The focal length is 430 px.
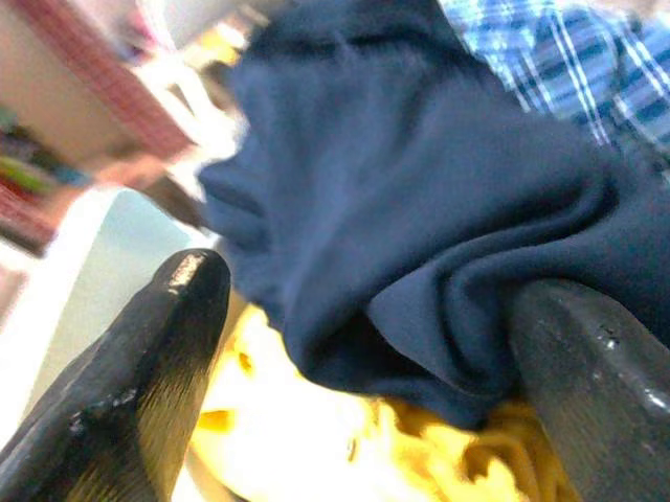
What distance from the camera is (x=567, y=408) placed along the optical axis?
76 mm

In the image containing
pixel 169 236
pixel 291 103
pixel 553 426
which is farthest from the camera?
pixel 169 236

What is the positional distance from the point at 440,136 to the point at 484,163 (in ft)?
0.053

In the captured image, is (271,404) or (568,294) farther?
(271,404)

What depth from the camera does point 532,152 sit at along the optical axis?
98 millimetres

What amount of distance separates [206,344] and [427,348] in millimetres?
46

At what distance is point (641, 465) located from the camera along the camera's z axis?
6.0cm

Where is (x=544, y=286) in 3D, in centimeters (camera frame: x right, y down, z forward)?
(4.1, 0.7, 8.5)

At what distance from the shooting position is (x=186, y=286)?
0.257 ft

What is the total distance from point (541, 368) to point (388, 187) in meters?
0.054

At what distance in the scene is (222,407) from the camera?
26.0 centimetres

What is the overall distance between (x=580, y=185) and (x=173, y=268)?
0.089 meters

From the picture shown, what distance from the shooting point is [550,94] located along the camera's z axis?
184 mm

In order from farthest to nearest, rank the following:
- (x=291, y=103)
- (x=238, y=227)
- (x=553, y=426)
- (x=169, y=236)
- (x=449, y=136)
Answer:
(x=169, y=236) > (x=238, y=227) > (x=291, y=103) > (x=449, y=136) > (x=553, y=426)

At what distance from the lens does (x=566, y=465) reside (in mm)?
74

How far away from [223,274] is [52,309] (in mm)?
257

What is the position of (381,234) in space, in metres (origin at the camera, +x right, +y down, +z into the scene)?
(0.010, -0.004, 0.103)

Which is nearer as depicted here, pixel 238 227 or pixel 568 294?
pixel 568 294

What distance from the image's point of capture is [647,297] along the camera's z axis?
0.086 meters

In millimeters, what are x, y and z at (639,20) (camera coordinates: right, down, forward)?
(125, -98, 176)

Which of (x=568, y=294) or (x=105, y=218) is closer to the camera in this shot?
(x=568, y=294)

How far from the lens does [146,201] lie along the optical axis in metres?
0.410

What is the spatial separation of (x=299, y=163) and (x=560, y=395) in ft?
0.341
